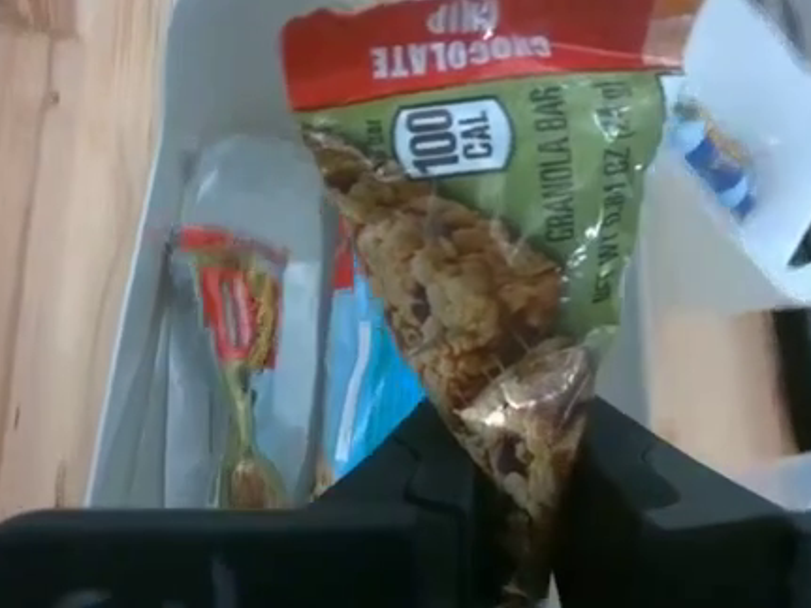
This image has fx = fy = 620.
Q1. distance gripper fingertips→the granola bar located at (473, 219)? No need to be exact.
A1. About 5 cm from the granola bar located at (473, 219).

